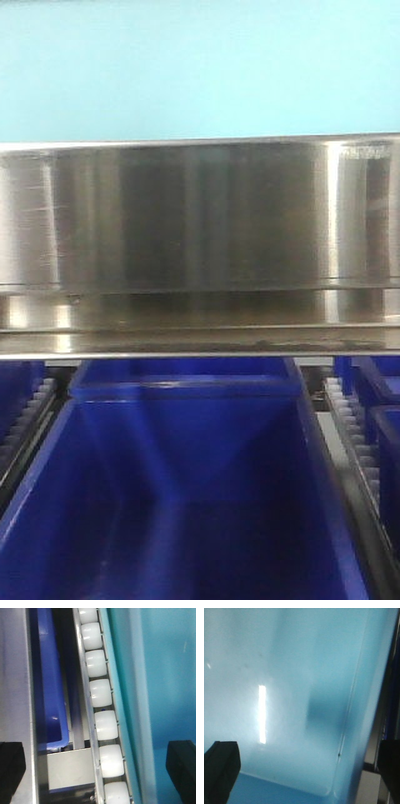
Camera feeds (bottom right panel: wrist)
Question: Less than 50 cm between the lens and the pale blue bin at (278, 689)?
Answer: yes

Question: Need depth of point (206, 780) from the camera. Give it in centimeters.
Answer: 8.0 cm

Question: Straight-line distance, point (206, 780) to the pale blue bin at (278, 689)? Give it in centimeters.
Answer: 12.7 cm

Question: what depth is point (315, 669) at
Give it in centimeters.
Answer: 19.2 cm

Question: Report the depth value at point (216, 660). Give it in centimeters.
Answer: 20.9 cm

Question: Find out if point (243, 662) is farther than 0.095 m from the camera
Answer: yes

